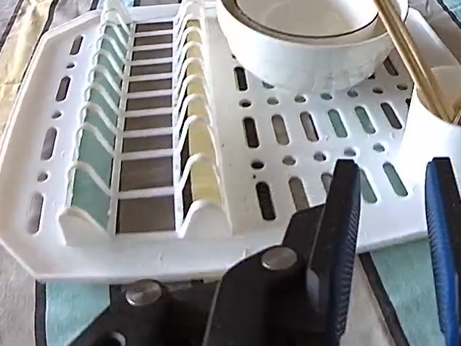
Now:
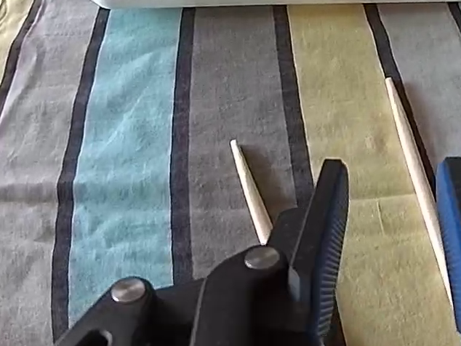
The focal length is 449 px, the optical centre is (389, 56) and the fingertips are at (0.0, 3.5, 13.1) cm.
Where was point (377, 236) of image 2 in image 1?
out of view
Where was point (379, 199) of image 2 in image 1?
out of view
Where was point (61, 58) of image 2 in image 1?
[15, 324]
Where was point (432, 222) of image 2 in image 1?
out of view
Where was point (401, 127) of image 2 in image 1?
out of view
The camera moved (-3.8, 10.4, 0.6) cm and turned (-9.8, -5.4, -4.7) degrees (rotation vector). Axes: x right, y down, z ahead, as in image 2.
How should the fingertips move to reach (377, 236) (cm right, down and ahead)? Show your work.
In image 1: out of view, so can't triangulate
Estimated depth: about 16.3 cm
Right of the camera: about -0.5 cm
Down from the camera: about 6.9 cm
From the fingertips = (right, down, depth) - fingertips = (-0.5, 6.9, 16.3) - (0.0, 3.5, 13.1) = (-0.5, 3.4, 3.2) cm
Between the fingers? no
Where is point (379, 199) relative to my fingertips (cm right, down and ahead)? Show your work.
In image 1: out of view, so can't triangulate
Estimated depth: about 17.4 cm
Right of the camera: about -0.4 cm
Down from the camera: about 5.7 cm
From the fingertips = (right, down, depth) - fingertips = (-0.4, 5.7, 17.4) - (0.0, 3.5, 13.1) = (-0.4, 2.2, 4.3) cm
Between the fingers? no
